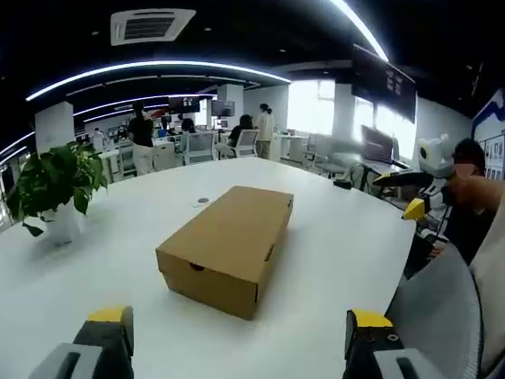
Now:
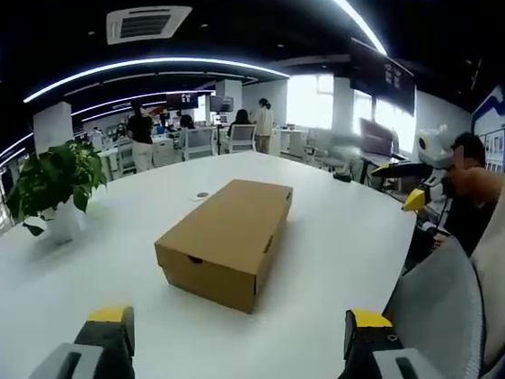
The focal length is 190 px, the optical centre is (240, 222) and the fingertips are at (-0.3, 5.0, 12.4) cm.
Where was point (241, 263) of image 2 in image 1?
[242, 271]
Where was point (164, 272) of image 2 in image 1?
[165, 277]
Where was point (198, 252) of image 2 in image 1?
[199, 259]
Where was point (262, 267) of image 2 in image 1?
[263, 276]
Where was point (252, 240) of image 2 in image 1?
[253, 248]
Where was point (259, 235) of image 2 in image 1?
[260, 243]
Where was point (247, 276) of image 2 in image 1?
[248, 284]
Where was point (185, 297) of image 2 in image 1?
[185, 303]
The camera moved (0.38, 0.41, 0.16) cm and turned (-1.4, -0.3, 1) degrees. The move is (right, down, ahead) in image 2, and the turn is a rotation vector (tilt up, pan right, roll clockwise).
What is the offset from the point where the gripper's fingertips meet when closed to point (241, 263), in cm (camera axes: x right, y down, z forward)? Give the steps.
Match in image 1: (242, 271)
Lens distortion: small
Without the rotation = (242, 271) rotated by (1.4, 0.3, -1) degrees = (244, 266)
Parallax in x = 244 - 241 = 3 px, too small to triangulate
Depth ≈ 22.3 cm
Right of the camera = (x - centre x) * depth / focal length = (241 - 240) * 22.3 / 190 = 0.1 cm
Down from the camera = (y - centre y) * depth / focal length = (263 - 222) * 22.3 / 190 = 4.8 cm
From the fingertips = (right, down, depth) - fingertips = (0.1, 4.8, 22.3) - (-0.3, 5.0, 12.4) = (0.4, -0.2, 9.9) cm
Between the fingers? no
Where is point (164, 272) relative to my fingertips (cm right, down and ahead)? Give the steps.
Match in image 1: (165, 277)
Lens distortion: small
Without the rotation = (165, 277) rotated by (1.4, 0.3, -1) degrees = (168, 273)
Parallax in x = 168 - 164 = 4 px, too small to triangulate
Depth ≈ 28.5 cm
Right of the camera ≈ -12.3 cm
Down from the camera ≈ 8.1 cm
From the fingertips = (right, down, depth) - fingertips = (-12.3, 8.1, 28.5) - (-0.3, 5.0, 12.4) = (-12.0, 3.1, 16.1) cm
Between the fingers? no
